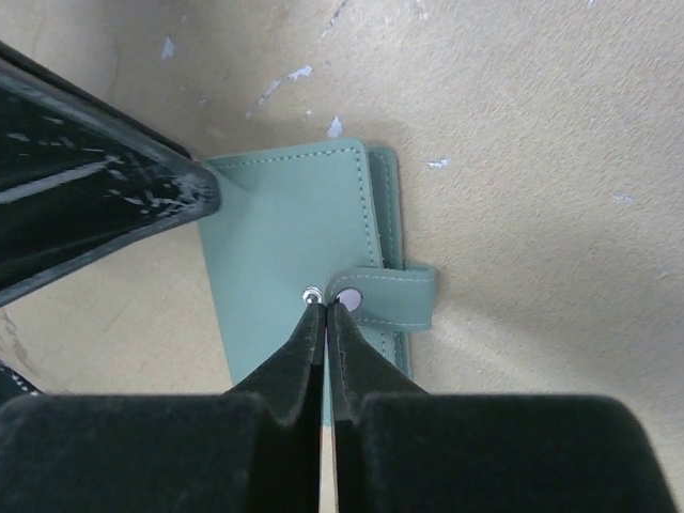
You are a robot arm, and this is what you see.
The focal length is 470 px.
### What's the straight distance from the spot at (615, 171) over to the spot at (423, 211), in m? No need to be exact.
0.06 m

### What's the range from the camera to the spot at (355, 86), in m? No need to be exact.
0.15 m

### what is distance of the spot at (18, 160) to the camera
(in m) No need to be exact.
0.11 m

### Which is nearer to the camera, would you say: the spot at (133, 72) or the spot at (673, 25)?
The spot at (673, 25)

